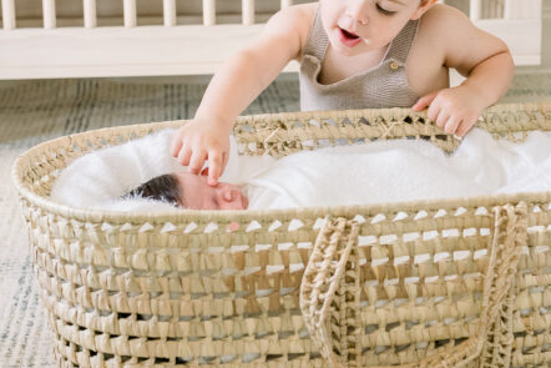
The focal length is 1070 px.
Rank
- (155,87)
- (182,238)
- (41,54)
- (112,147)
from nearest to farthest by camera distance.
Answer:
(182,238)
(112,147)
(41,54)
(155,87)

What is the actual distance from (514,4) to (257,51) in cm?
76

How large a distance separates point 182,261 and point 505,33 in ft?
3.83

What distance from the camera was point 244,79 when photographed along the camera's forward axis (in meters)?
1.20

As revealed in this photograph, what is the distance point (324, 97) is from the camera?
1402 mm

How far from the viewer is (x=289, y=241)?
86cm

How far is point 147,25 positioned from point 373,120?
0.72 meters

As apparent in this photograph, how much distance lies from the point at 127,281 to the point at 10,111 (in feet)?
4.62

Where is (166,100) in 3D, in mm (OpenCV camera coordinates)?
(-226, -175, 2247)

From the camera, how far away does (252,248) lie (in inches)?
33.8

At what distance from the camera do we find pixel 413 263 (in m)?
0.89

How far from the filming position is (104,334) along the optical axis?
35.8 inches

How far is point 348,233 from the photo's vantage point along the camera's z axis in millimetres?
860

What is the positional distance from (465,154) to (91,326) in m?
0.52

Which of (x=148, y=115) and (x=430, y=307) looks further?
(x=148, y=115)

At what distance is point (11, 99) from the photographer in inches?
90.7

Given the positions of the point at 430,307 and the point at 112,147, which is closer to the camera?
the point at 430,307

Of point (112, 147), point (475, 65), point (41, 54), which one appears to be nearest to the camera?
point (112, 147)

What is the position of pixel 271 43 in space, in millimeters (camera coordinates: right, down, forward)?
(-5, -172, 1305)

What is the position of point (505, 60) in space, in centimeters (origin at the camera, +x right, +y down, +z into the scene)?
(30, -16, 137)

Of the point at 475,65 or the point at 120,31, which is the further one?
the point at 120,31

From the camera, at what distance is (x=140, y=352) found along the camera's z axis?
90cm

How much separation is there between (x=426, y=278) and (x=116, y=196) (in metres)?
0.35
